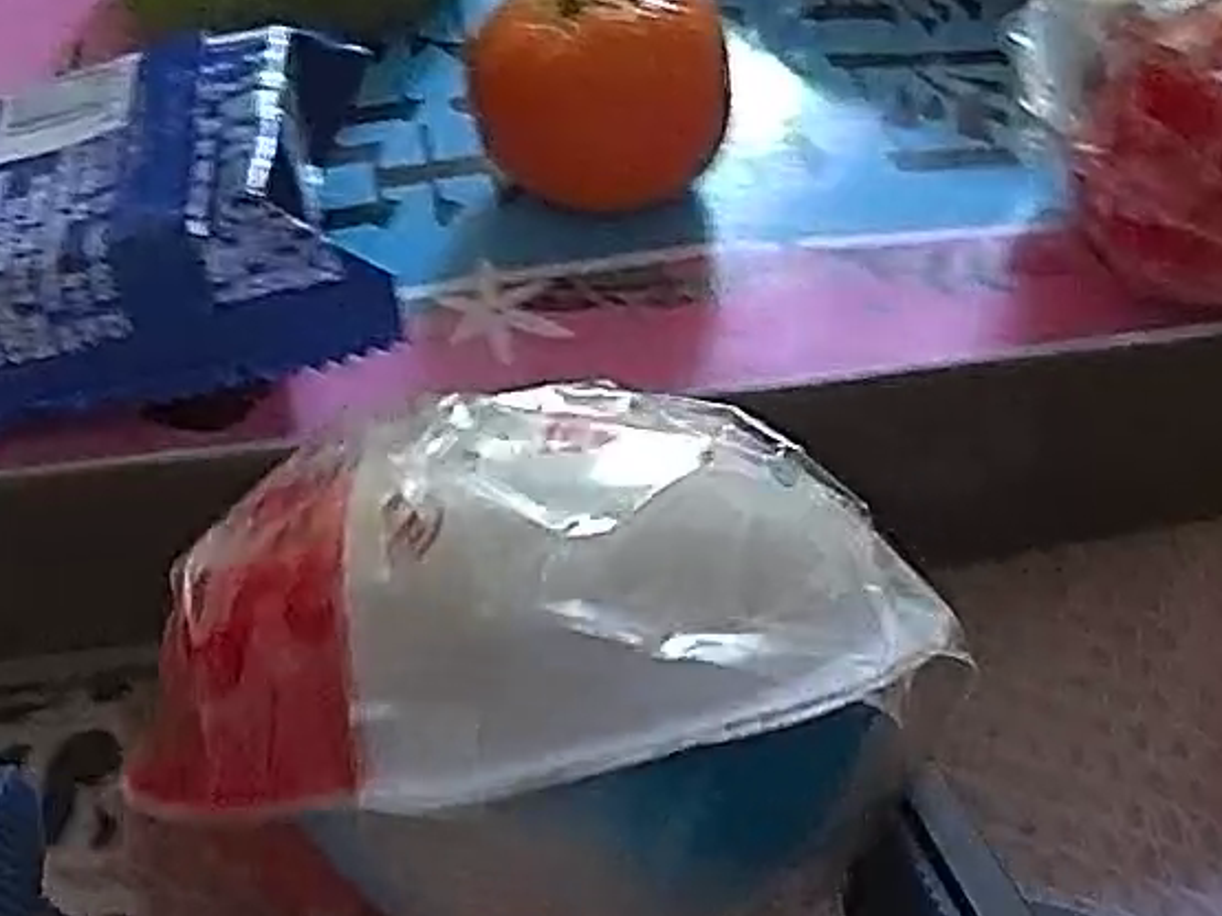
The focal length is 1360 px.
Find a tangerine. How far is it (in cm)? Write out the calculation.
Pixel: (604, 56)
Opposite edges: (467, 82), (727, 82)
Span in the image = 727 − 467 = 260 px
Physical span ≈ 3.7 cm
Distance from the camera = focal length × physical span / span in the image = 1360 × 3.7 / 260 = 19.4 cm
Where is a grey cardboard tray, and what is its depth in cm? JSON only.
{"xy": [40, 562], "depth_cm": 14.2}
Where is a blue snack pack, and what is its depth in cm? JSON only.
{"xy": [126, 254], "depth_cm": 16.5}
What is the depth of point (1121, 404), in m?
0.144
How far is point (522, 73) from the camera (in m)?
0.188
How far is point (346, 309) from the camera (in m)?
0.172
